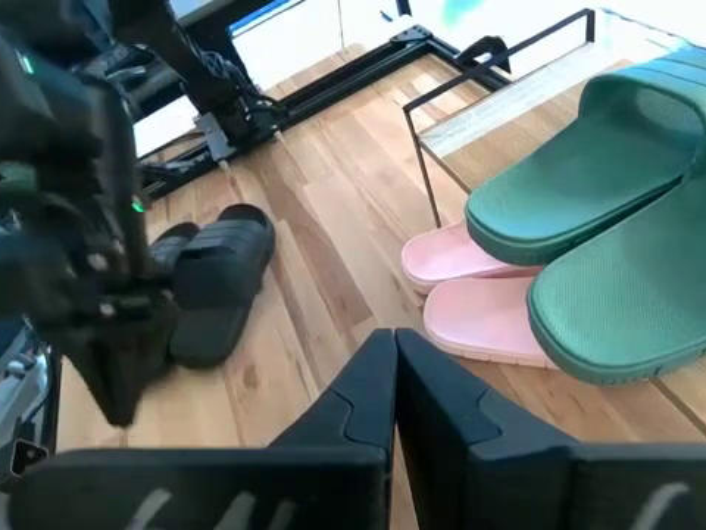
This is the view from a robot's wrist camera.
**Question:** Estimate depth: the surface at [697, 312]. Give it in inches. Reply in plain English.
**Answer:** Looks like 9.2 in.

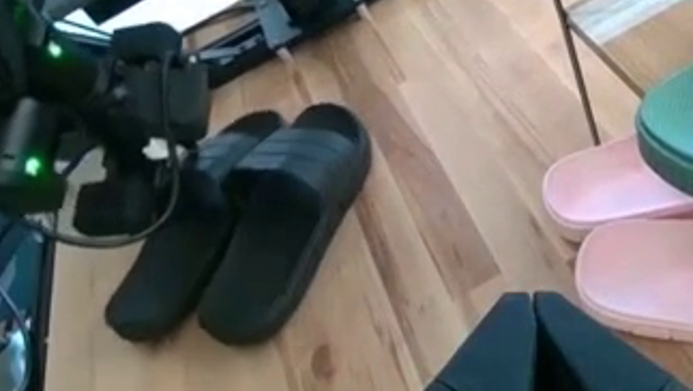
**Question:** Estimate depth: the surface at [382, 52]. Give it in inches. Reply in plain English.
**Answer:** Looks like 30.5 in.

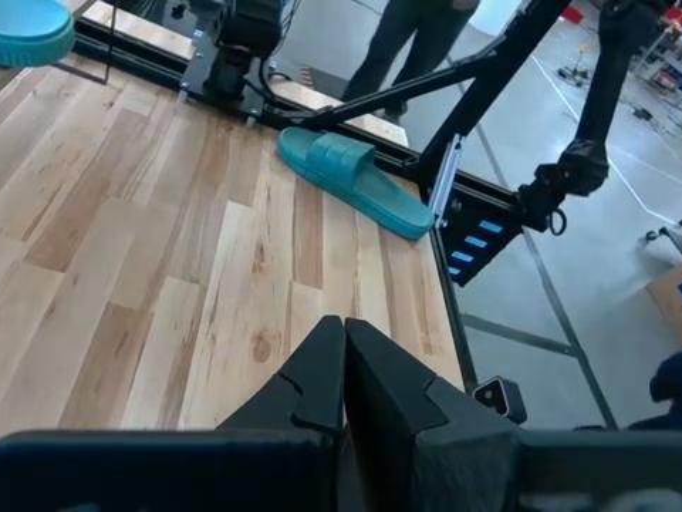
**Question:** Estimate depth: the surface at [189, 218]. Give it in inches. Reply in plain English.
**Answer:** Looks like 20.6 in.

